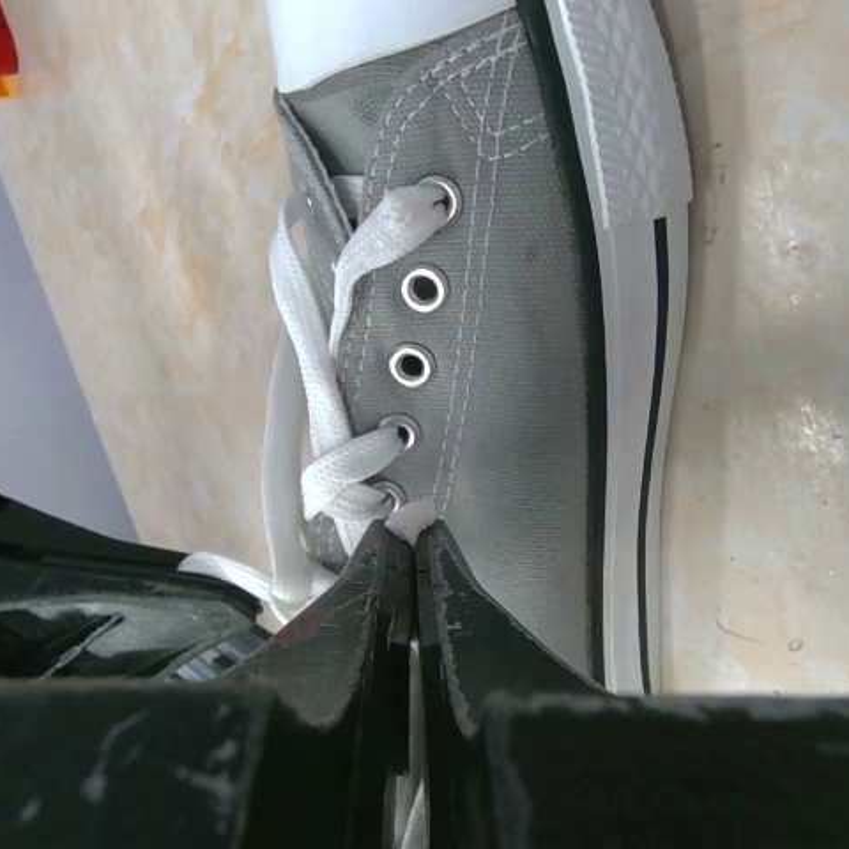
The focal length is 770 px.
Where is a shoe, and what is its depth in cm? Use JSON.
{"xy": [481, 239], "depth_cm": 13.9}
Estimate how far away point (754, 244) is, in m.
0.139
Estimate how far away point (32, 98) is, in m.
0.470
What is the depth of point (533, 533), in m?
0.163
